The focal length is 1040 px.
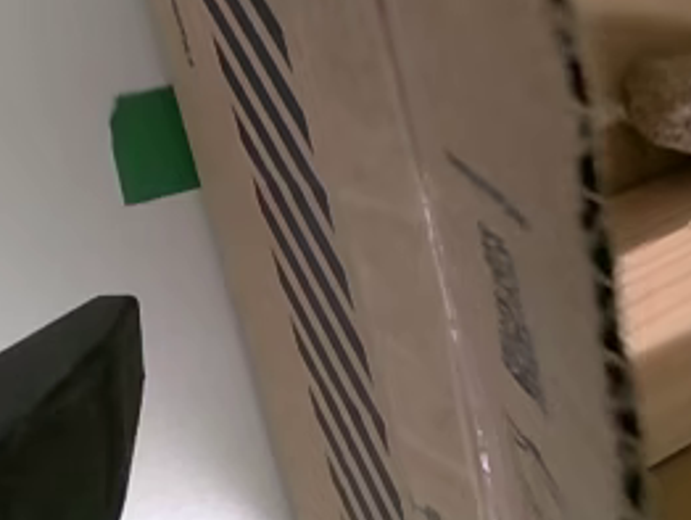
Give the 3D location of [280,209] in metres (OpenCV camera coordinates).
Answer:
(-0.013, -0.010, 0.206)

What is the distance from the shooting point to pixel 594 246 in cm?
7.7

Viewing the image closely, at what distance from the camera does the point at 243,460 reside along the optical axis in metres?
0.27

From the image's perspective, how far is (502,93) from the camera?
8.3cm

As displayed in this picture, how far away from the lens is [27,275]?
24.1 cm

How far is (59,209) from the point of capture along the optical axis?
0.24 meters

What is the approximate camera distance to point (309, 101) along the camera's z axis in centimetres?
17.6

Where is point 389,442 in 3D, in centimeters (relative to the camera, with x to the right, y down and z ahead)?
(0.8, 3.4, 19.9)

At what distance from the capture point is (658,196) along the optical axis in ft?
0.97

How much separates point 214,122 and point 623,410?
0.16 metres

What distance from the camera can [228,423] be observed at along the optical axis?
0.888ft

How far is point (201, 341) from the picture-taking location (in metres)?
0.26

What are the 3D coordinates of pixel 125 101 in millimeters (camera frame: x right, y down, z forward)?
(-53, -38, 244)
